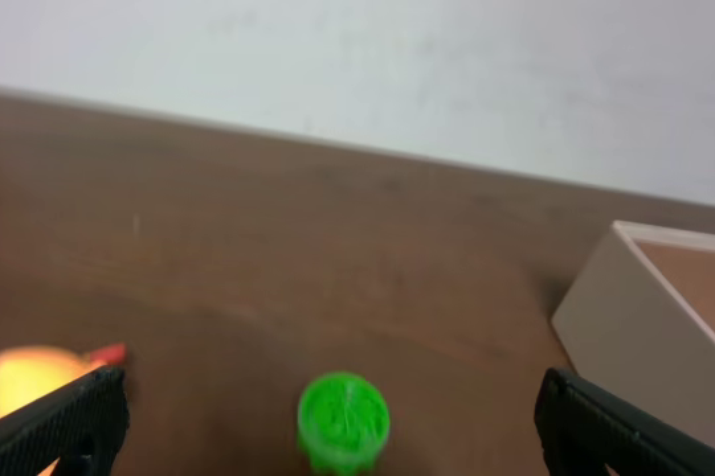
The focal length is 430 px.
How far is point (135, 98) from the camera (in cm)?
57.4
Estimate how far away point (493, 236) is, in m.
0.459
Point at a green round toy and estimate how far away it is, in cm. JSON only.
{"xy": [342, 415], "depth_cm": 23.6}
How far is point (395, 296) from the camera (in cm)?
36.0
